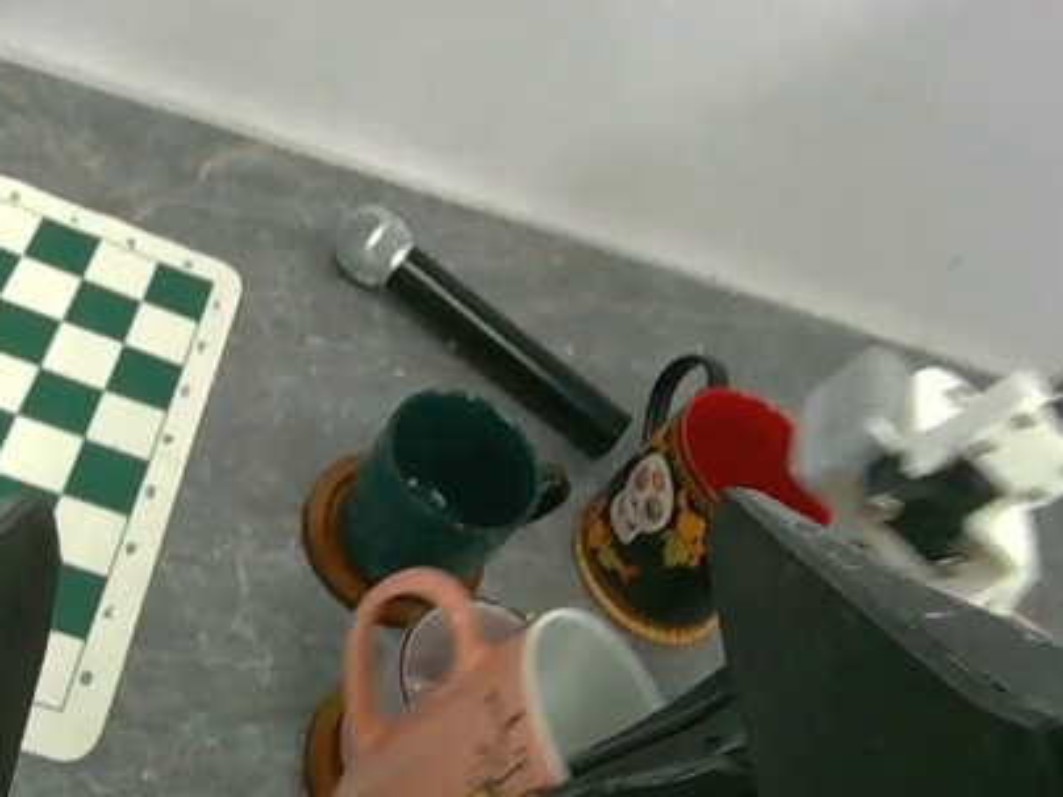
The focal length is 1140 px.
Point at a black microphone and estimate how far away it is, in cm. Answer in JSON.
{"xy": [374, 251], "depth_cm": 74.5}
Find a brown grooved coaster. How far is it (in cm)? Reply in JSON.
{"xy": [319, 514], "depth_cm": 63.0}
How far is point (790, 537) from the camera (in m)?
0.123
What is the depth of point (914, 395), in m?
0.248
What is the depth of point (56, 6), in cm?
77.1
